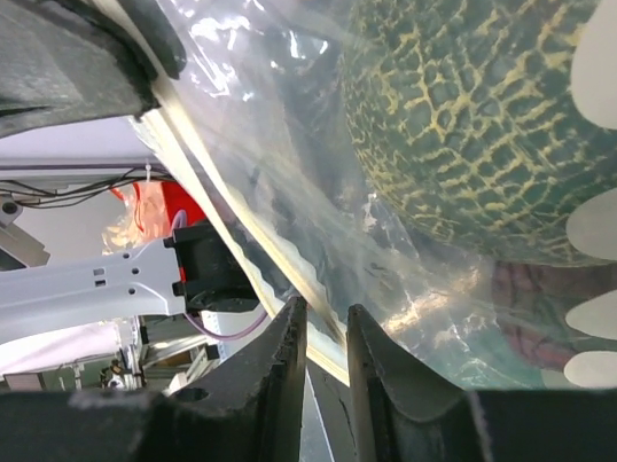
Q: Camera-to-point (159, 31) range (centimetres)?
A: about 7.5 cm
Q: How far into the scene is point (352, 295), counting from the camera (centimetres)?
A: about 15.6 cm
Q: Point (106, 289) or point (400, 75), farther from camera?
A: point (106, 289)
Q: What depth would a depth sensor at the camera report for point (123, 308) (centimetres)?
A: about 40.8 cm
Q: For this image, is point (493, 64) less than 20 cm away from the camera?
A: yes
